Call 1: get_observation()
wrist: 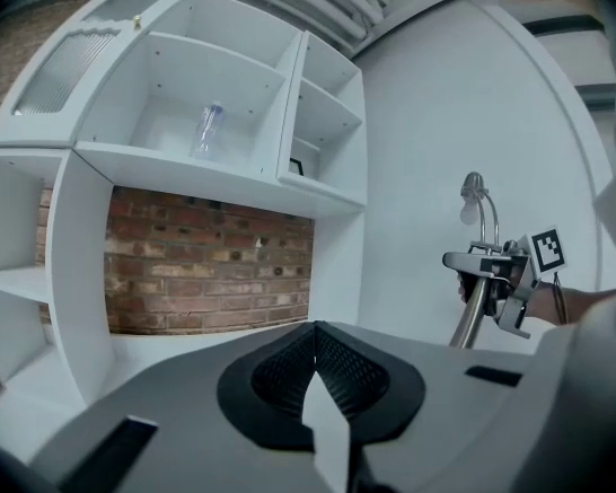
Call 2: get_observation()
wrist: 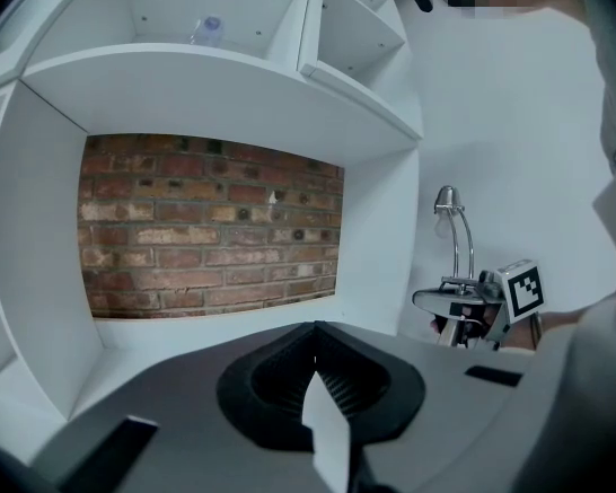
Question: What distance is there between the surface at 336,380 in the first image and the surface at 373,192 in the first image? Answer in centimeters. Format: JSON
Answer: {"value_cm": 88.7}

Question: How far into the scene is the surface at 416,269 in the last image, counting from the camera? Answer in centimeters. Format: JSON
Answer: {"value_cm": 61.6}

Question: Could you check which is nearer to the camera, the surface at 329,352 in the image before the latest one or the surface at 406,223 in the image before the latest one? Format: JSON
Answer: {"value": "surface at 329,352 in the image before the latest one"}

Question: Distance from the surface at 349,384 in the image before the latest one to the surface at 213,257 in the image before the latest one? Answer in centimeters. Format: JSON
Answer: {"value_cm": 57.2}

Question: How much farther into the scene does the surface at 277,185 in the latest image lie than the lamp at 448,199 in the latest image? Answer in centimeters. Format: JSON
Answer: {"value_cm": 18.5}

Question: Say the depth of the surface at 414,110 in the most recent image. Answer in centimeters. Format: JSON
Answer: {"value_cm": 26.9}

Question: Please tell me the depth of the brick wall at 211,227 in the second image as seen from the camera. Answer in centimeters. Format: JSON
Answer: {"value_cm": 40.6}

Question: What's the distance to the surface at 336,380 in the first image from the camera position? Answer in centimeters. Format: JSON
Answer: {"value_cm": 8.4}

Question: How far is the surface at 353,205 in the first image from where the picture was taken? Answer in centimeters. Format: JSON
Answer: {"value_cm": 46.9}

